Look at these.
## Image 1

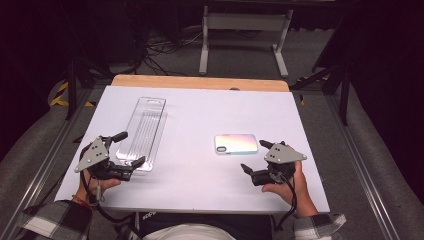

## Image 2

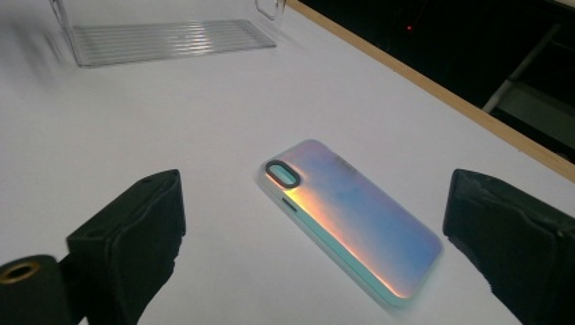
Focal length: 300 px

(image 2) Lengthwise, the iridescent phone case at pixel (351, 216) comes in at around 5.6 in.
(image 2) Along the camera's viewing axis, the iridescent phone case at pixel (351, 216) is 8.7 in out.
